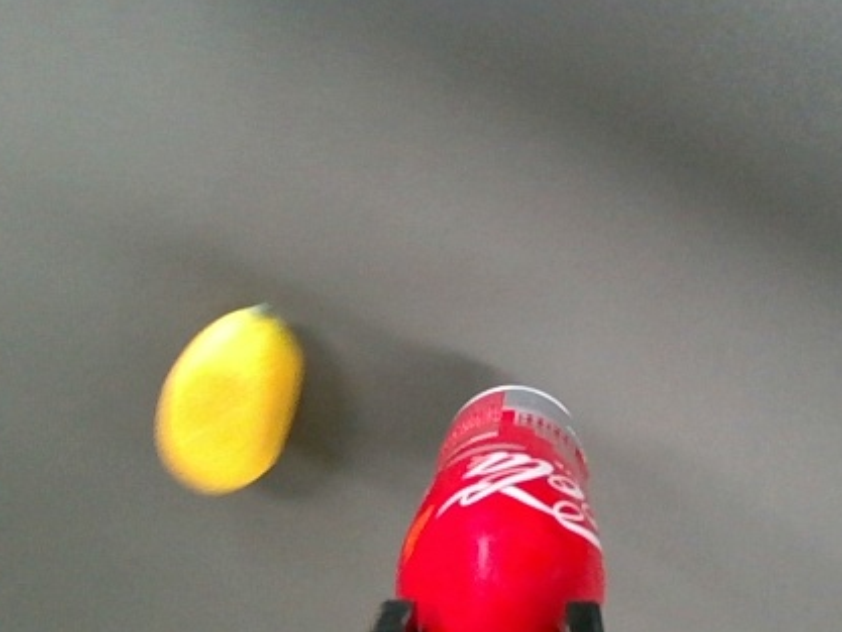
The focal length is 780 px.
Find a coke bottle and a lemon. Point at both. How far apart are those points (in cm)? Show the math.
Coke bottle: pixel (497, 560), depth: about 15.7 cm
Lemon: pixel (229, 400), depth: about 32.5 cm
Offset in the image plane: about 12.2 cm
Depth offset = 32.5 - 15.7 = 16.8 cm
Total distance = sqrt(offset in the image plane^2 + depth offset^2) = sqrt(12.2^2 + 16.8^2) = 20.8 cm
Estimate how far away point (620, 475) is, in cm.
37.2
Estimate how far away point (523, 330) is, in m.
0.359
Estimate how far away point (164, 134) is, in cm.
34.3
